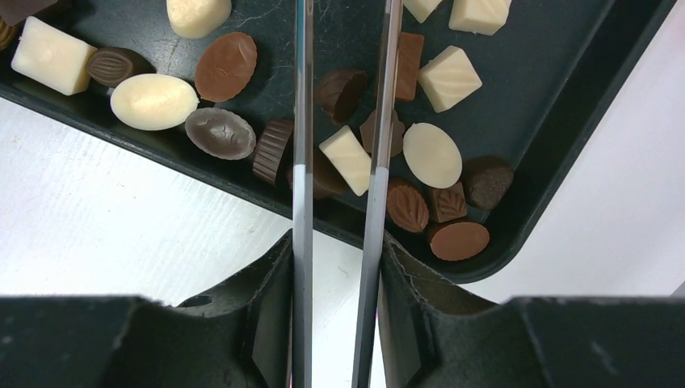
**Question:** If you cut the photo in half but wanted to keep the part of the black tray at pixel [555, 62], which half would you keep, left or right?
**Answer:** right

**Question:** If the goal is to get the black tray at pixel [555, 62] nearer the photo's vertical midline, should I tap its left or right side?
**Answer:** right

